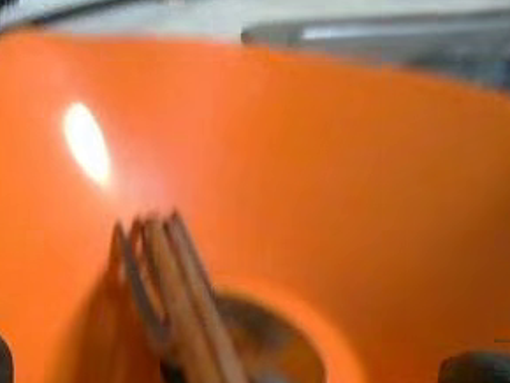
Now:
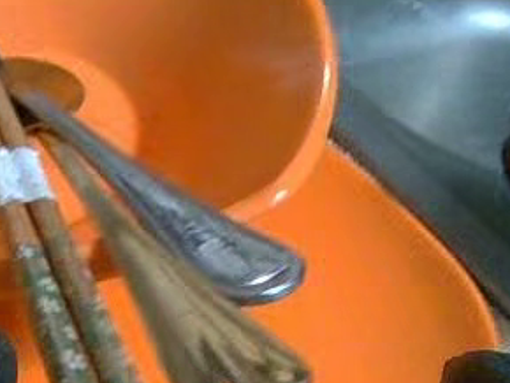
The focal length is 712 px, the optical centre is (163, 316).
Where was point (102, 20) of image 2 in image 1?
[339, 258]
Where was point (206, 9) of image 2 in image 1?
[478, 271]
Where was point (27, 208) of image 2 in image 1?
out of view
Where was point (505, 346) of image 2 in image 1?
out of view
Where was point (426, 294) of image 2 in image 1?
out of view
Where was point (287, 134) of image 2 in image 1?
out of view
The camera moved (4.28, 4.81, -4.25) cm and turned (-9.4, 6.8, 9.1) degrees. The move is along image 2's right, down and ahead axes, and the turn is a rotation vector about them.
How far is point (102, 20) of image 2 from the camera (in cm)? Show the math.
Match in image 1: (339, 258)
Lens distortion: small
Without the rotation = (339, 258) rotated by (9.4, -6.8, -9.1) degrees = (235, 120)
Parallax in x = 235 - 102 = 133 px
Pixels from centre = 235 - 163 = 72 px
Depth = (focal length · move right - pixels from centre · move ahead) / parallax = (712 · 4.28 - 72 · (-4.25)) / 133 = (3047.36 - (-306)) / 133 = 3353.36 / 133 = 25.2 cm
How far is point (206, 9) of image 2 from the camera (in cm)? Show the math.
Match in image 1: (478, 271)
Lens distortion: small
Without the rotation = (478, 271) rotated by (9.4, -6.8, -9.1) degrees = (369, 114)
Parallax in x = 369 - 206 = 163 px
Pixels from centre = 369 - 163 = 206 px
Depth = (focal length · move right - pixels from centre · move ahead) / parallax = (712 · 4.28 - 206 · (-4.25)) / 163 = (3047.36 - (-875.5)) / 163 = 3922.86 / 163 = 24.1 cm
